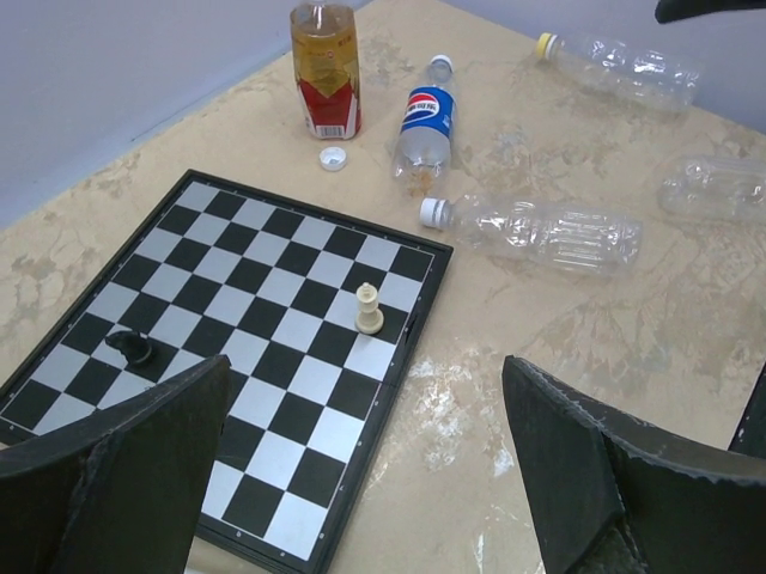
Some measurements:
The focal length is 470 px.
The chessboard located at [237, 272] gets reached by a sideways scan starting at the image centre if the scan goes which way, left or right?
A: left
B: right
A
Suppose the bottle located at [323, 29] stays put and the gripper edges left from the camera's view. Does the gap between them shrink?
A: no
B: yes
B
